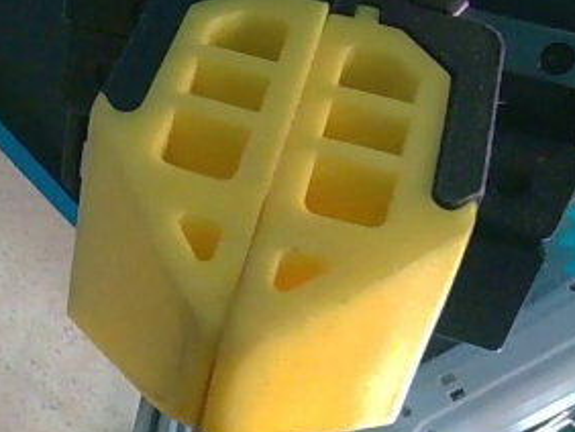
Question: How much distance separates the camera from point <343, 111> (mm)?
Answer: 111 mm.

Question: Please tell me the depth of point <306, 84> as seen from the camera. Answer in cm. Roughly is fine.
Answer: 11 cm.

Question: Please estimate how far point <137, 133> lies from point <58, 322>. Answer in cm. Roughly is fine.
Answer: 51 cm.

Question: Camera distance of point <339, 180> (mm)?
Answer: 104 mm.

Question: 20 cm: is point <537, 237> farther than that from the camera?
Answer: No.

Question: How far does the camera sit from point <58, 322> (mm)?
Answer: 576 mm.

